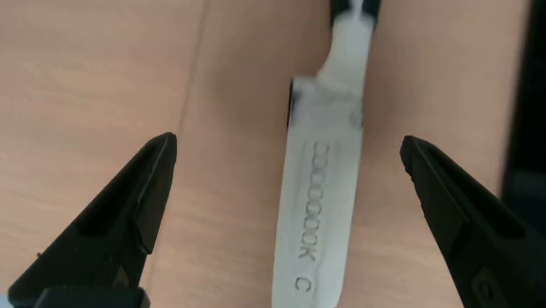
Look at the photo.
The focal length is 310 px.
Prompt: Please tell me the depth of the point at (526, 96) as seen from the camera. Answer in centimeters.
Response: 18.7 centimeters

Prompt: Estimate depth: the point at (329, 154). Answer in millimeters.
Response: 184 millimeters

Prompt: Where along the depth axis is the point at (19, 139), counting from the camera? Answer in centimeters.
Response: 21.9 centimeters

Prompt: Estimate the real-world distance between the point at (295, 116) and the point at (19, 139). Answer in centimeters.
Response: 20.2 centimeters

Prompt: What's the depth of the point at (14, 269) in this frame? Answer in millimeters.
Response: 214 millimeters

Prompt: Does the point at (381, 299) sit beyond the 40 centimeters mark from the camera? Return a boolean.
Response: false

